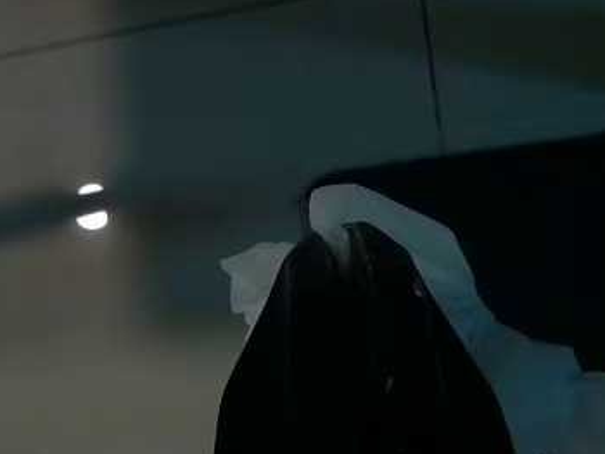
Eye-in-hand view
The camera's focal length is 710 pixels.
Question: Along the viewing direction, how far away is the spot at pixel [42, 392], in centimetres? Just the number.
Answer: 83.2

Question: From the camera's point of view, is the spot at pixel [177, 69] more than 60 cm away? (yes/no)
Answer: yes

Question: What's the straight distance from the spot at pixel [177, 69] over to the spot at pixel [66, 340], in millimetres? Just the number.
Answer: 343

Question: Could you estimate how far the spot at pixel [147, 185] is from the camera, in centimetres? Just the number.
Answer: 80.8

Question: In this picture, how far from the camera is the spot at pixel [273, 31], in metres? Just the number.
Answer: 0.786

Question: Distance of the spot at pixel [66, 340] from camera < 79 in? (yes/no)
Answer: yes

